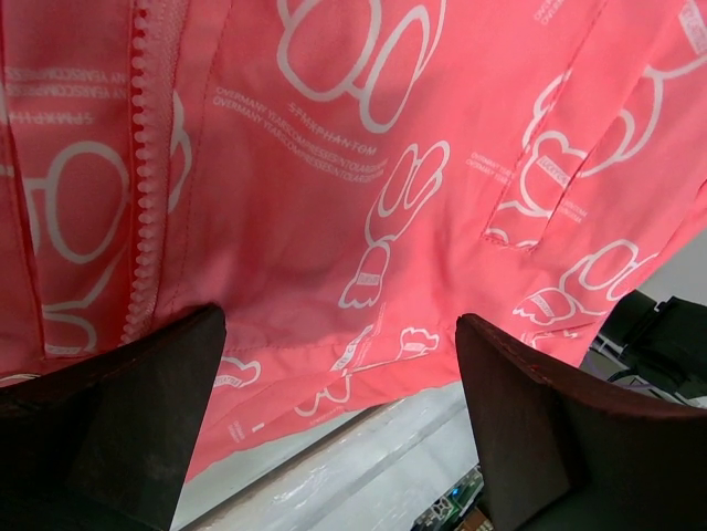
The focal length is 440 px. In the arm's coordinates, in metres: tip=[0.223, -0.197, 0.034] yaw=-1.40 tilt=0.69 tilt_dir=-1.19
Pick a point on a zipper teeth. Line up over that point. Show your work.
Zipper teeth: at (141, 166)
Spot straight below the gripper: (316, 299)
Offset right in the picture: about -0.040 m
Offset up in the picture: about 0.067 m
Picture right, in the arm's axes = (cos(yaw), sin(yaw)) = (cos(-1.40), sin(-1.40)) = (0.170, -0.985)
Picture up, in the arm's axes = (-sin(yaw), cos(yaw)) = (0.985, 0.170)
Move = offset right * picture right + offset up * picture up = -0.040 * (0.170, -0.985) + 0.067 * (0.985, 0.170) = (0.059, 0.051) m
New position = tip + move = (0.223, -0.197) + (0.059, 0.051) = (0.282, -0.146) m
Distance to move = sqrt(0.059^2 + 0.051^2) = 0.078 m
Lined up to begin with (within 0.02 m)? 0.078 >= 0.02, so no
